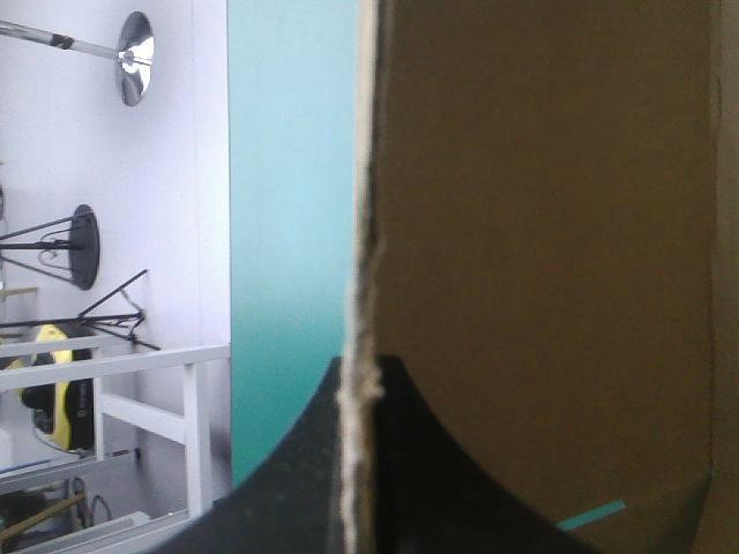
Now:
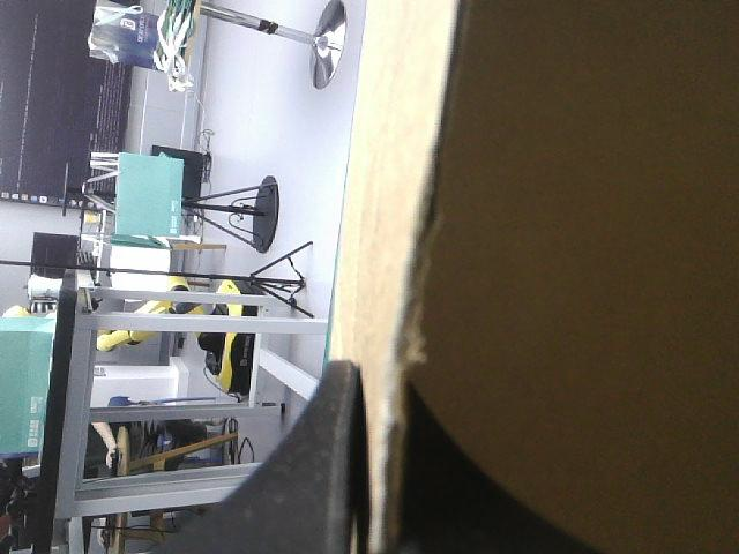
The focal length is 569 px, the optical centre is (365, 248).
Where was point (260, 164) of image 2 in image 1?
[68, 193]
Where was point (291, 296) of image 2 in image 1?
[130, 331]
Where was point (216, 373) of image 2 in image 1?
[49, 431]
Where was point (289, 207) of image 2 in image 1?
[112, 236]
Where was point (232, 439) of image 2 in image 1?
[79, 500]
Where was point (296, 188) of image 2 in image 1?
[118, 215]
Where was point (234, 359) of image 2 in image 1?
[70, 411]
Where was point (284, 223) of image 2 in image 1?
[109, 254]
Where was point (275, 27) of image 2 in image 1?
[70, 41]
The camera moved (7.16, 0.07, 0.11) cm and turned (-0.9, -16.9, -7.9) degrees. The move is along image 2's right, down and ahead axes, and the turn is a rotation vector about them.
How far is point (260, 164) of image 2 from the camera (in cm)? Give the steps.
In image 1: (68, 193)
Lens distortion: small
With the camera's turn undone = (68, 193) rotated by (0.9, 16.9, 7.9) degrees = (267, 164)
Disparity in x = 267 - 260 = 7 px, too small to triangulate
Depth: about 382.3 cm
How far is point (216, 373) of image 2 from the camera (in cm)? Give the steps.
In image 1: (49, 431)
Lens distortion: small
With the camera's turn undone = (49, 431) rotated by (0.9, 16.9, 7.9) degrees = (225, 372)
Disparity in x = 225 - 216 = 9 px, too small to triangulate
Depth: about 356.2 cm
